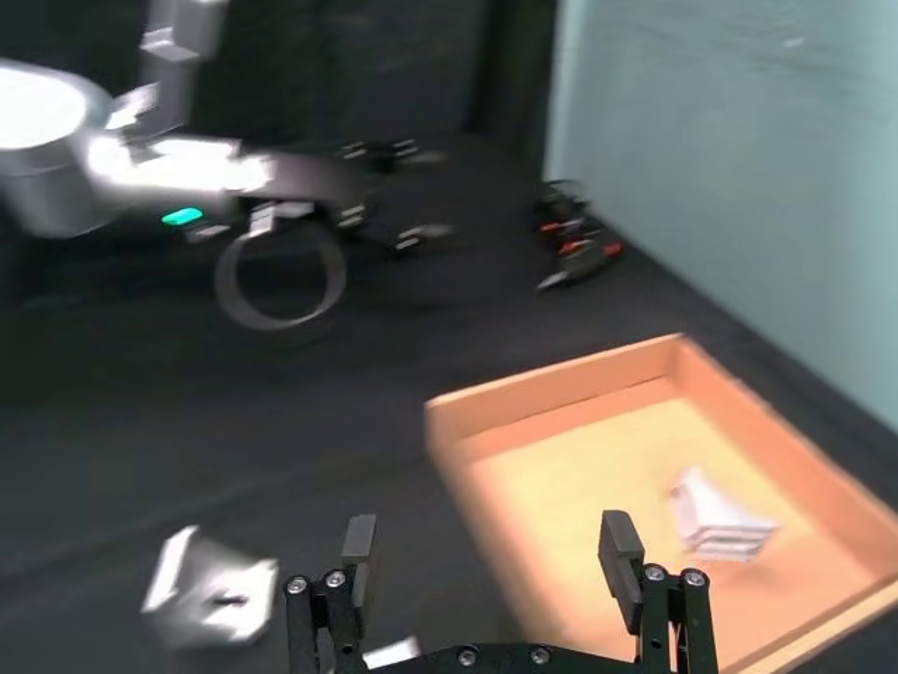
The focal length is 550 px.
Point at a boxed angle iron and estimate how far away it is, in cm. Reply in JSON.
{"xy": [717, 513], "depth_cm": 29.4}
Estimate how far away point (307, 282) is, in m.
0.503
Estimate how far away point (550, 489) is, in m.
0.342
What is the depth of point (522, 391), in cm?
37.1
